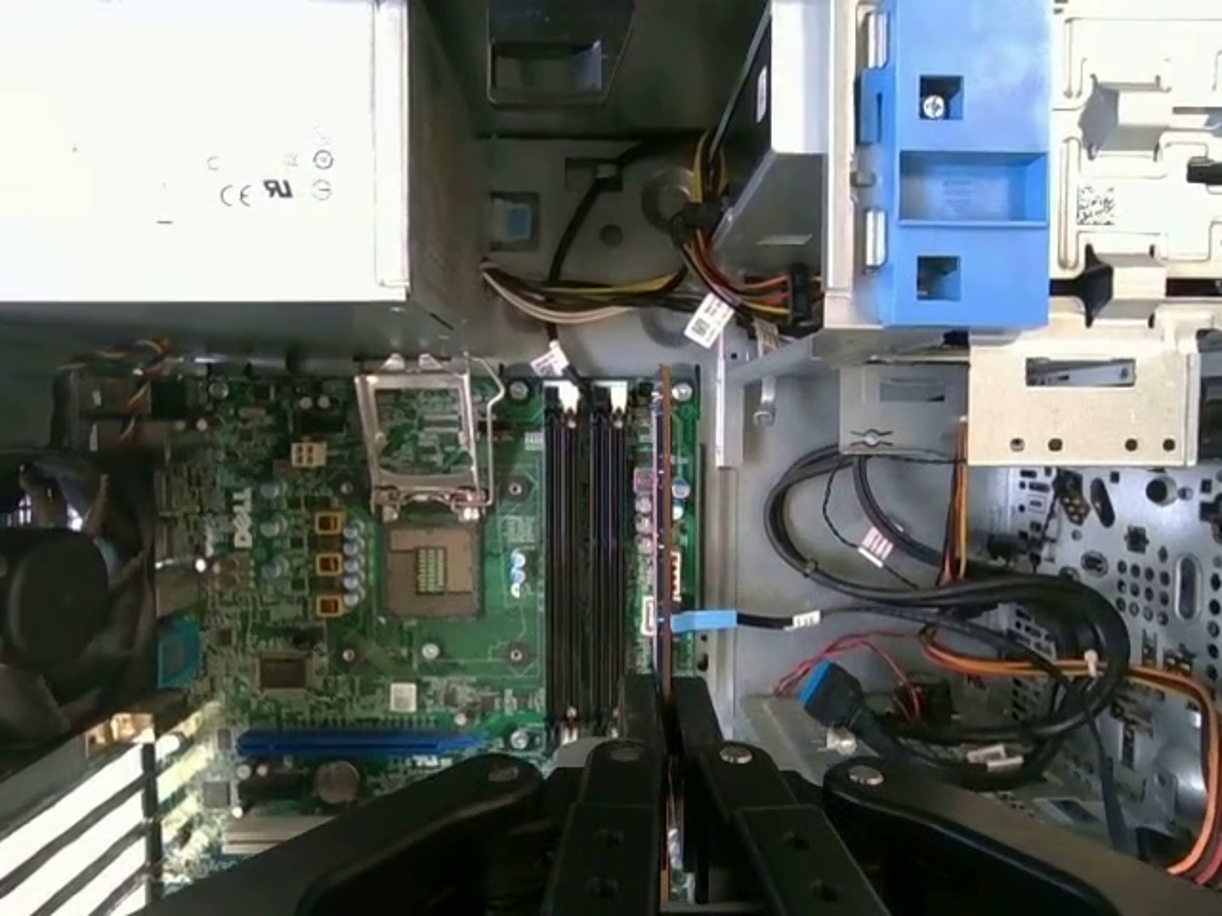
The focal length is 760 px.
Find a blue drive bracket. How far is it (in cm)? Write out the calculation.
Location: (957, 96)
Edges: (857, 162), (1046, 164)
Size in pixels = sqrt((1046 - 857)^2 + (164 - 162)^2) = 189 px
Physical size ≈ 4.6 cm
Depth = focal length * physical size / size in pixels = 760 * 4.6 / 189 = 18.5 cm
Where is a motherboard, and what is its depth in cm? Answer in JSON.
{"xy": [422, 562], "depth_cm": 33.6}
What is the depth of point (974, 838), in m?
0.09
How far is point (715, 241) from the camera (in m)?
0.29
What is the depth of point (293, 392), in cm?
33.2
